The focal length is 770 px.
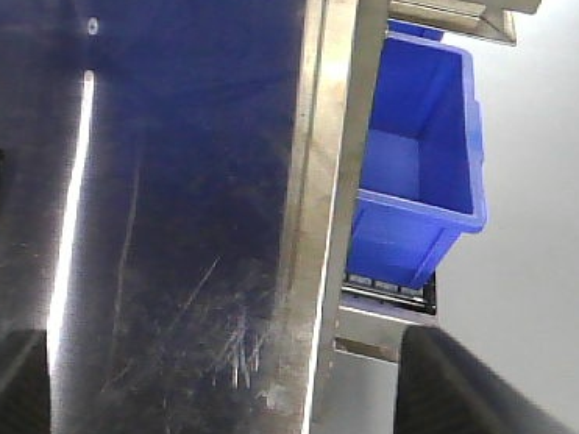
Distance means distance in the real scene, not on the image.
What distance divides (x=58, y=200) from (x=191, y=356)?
0.121 m

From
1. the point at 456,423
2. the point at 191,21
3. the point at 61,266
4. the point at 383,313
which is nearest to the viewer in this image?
the point at 456,423

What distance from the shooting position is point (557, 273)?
4.773ft

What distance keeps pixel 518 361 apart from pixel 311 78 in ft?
3.262

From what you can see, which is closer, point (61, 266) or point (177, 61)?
point (61, 266)

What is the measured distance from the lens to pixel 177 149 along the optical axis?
438 millimetres

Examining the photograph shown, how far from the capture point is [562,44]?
74.94 inches

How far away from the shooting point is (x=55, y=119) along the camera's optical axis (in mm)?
447

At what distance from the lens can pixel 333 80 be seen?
18.52 inches

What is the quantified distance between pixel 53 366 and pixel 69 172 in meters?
0.122

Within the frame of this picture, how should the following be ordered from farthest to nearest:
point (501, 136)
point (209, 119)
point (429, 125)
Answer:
point (501, 136) → point (429, 125) → point (209, 119)

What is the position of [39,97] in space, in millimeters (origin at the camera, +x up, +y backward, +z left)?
(73, -459, 152)

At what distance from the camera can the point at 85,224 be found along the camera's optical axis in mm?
396

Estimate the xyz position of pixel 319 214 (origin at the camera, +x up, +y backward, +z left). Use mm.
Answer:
(1, -411, -16)

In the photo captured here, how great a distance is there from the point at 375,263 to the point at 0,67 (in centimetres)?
75.4

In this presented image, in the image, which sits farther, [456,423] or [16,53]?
[16,53]

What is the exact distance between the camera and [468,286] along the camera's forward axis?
55.23 inches

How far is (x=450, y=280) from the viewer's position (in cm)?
140.6

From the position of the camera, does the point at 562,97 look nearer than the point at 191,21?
No

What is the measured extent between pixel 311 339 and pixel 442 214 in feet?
2.224

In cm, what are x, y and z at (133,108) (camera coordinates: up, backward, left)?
(6.6, -45.8, 9.4)

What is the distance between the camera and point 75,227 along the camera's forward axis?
1.294 ft

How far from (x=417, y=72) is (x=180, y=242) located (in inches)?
36.60
